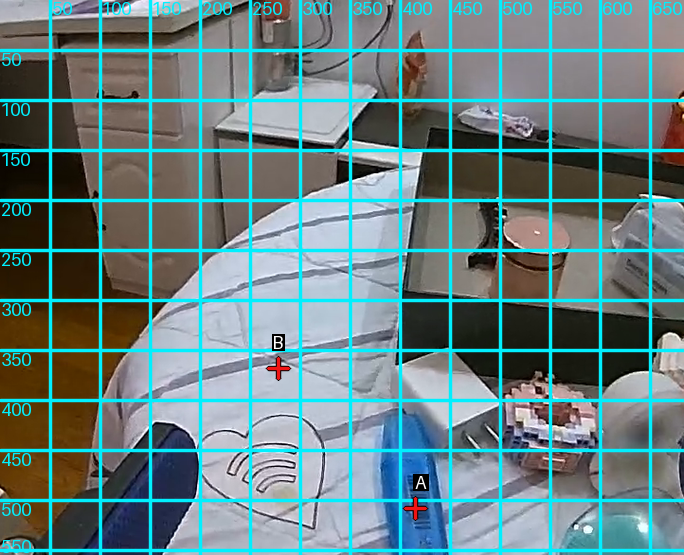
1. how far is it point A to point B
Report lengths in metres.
Around 0.119 m.
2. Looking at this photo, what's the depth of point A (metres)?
Looks like 0.243 m.
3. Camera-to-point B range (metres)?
Somewhere near 0.327 m.
